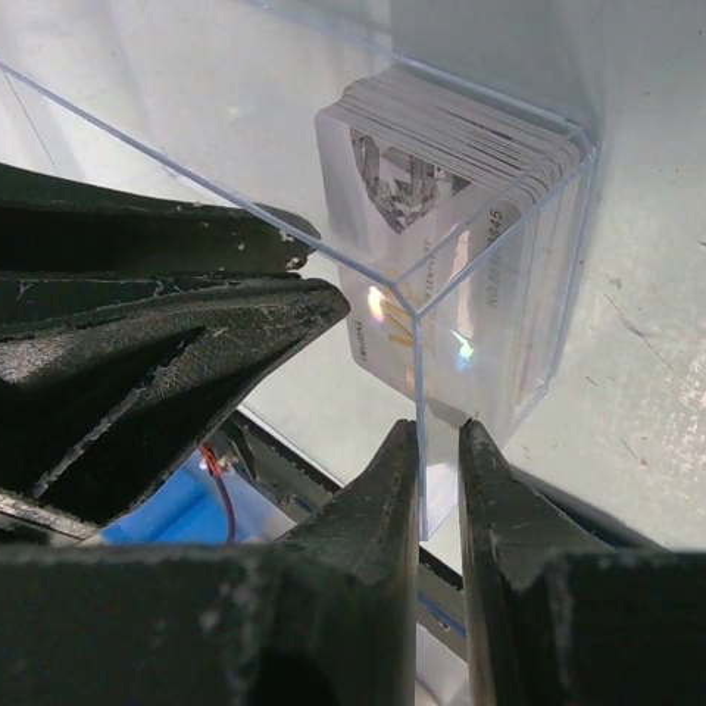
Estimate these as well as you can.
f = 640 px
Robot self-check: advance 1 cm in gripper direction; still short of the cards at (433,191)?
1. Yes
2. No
1
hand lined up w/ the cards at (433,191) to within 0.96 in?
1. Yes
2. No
2
